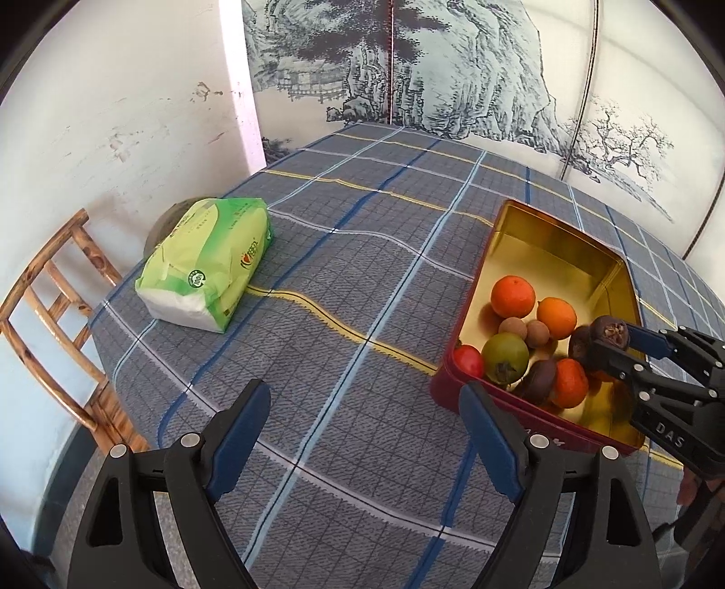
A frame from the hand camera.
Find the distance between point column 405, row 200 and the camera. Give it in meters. 0.345 m
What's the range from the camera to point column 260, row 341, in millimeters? 192 mm
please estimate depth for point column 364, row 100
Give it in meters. 0.615 m
